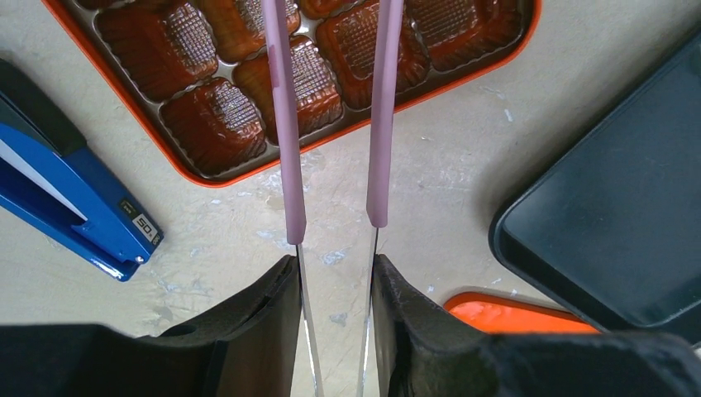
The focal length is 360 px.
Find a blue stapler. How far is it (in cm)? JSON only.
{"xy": [62, 190], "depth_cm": 22.0}
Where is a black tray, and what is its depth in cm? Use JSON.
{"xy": [594, 235], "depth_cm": 26.9}
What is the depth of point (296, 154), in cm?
11.3
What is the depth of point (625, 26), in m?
0.20
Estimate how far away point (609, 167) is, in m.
0.24
